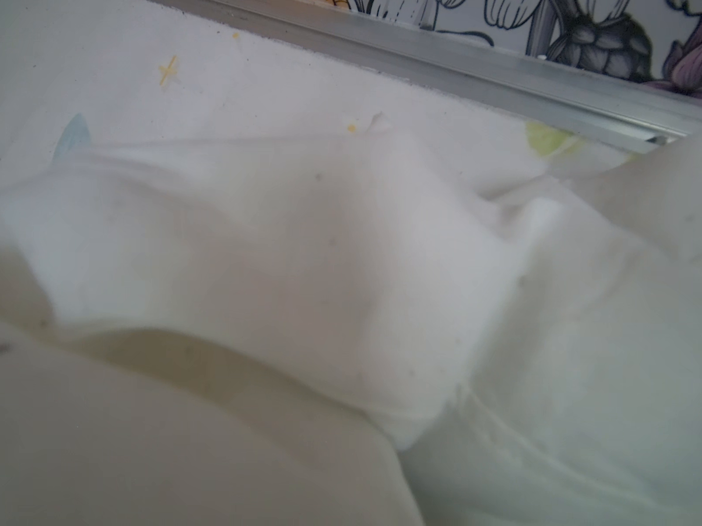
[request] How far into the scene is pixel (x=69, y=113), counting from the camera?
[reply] 22.0 centimetres or so.
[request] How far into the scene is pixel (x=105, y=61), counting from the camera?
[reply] 22.8 centimetres, roughly.
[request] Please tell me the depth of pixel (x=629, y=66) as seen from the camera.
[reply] The depth is 19.9 centimetres.
